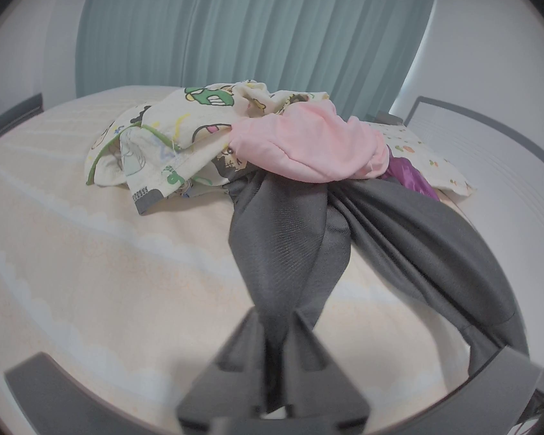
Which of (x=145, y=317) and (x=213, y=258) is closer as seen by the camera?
(x=145, y=317)

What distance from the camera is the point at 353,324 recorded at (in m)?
0.093

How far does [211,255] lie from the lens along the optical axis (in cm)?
10.5

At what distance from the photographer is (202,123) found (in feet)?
0.344

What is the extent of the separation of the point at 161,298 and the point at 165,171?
3.26 inches

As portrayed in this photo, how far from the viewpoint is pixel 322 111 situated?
0.136 meters

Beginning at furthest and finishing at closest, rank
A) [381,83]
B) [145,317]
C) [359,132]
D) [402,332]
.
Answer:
[381,83] > [359,132] > [402,332] > [145,317]

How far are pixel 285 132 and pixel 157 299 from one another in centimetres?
13.9

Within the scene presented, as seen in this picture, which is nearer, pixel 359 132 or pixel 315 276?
pixel 315 276

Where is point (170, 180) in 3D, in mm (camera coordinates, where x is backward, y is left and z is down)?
(-105, 71, -26)

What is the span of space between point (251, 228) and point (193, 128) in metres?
0.081

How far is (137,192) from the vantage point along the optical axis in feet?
0.350

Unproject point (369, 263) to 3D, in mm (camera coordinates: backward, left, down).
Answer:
(-138, -90, 43)

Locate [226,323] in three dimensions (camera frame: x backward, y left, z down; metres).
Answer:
(-0.078, 0.024, 0.056)

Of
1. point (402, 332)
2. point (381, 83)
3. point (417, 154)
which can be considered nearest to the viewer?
point (402, 332)

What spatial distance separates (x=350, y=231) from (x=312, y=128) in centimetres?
9.9

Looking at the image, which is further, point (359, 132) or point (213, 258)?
point (359, 132)

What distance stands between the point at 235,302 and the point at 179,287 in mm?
34

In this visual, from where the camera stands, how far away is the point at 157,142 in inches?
3.78

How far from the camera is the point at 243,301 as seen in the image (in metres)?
0.089

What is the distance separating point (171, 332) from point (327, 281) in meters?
0.100

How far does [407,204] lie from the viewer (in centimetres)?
11.4

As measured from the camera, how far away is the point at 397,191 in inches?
4.97
